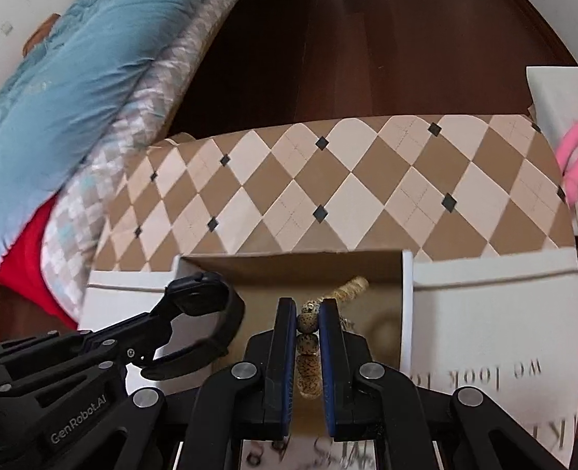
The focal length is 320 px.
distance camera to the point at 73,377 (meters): 0.098
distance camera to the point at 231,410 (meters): 0.065
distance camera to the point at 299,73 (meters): 1.066
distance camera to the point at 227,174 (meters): 0.364
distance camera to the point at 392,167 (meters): 0.292
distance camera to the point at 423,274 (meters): 0.246
